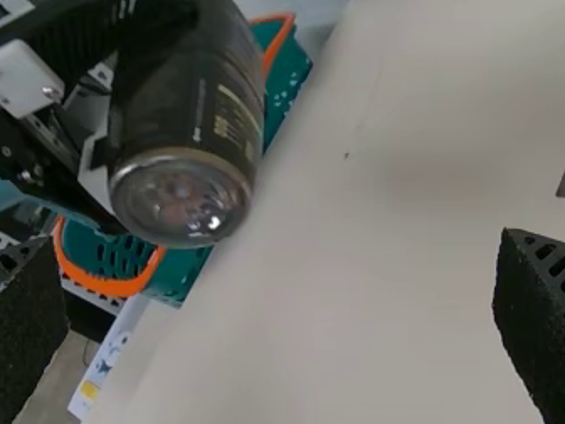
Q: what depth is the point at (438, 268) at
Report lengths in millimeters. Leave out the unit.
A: 503
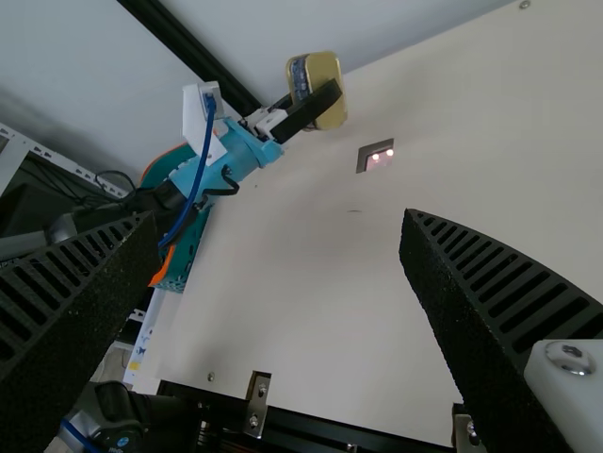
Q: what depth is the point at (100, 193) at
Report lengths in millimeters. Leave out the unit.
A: 1333
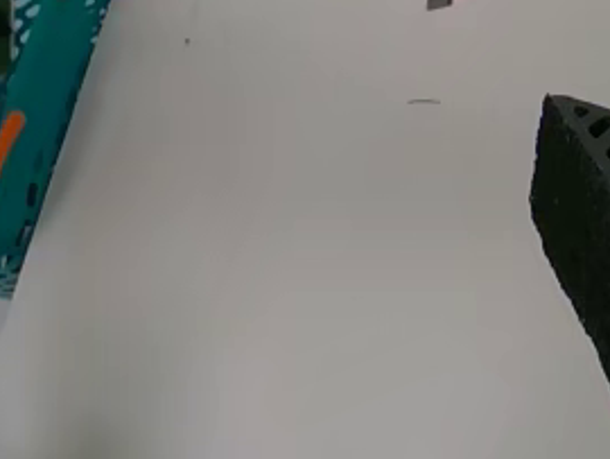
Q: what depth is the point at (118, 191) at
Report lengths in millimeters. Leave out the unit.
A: 708
